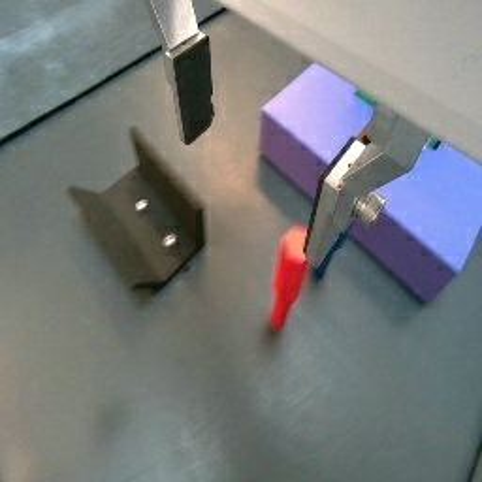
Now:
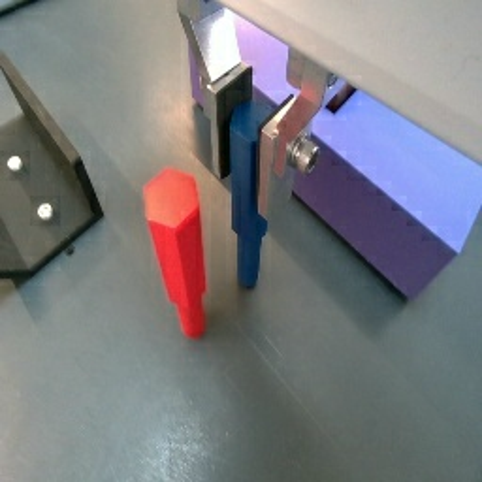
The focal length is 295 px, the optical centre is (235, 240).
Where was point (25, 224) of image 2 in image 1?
[155, 250]
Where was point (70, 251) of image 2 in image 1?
[186, 268]
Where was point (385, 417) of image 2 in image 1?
[409, 380]
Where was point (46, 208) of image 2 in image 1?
[169, 238]
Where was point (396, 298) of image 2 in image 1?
[415, 301]
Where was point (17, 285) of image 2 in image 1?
[154, 292]
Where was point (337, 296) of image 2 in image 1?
[374, 300]
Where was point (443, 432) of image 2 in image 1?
[449, 390]
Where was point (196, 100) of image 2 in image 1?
[262, 153]
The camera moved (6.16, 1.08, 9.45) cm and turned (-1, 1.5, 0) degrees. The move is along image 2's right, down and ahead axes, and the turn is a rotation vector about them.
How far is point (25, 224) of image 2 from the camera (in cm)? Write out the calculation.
Match in image 1: (155, 250)
Lens distortion: small
Corrected for the turn = (155, 250) rotated by (1, -1.5, 0) degrees = (147, 245)
Parallax in x = 147 − 25 = 122 px
Pixels from centre = 147 − 235 = -88 px
Depth = (focal length × move right − pixels from centre × move ahead) / parallax = (295 × 6.16 − (-88) × 9.45) / 122 = (1817.2 − (-831.6)) / 122 = 2648.8 / 122 = 21.7 cm
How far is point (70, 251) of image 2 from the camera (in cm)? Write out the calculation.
Match in image 1: (186, 268)
Lens distortion: small, but non-square pixels can throw off triangulation
Depth ≈ 21.3 cm
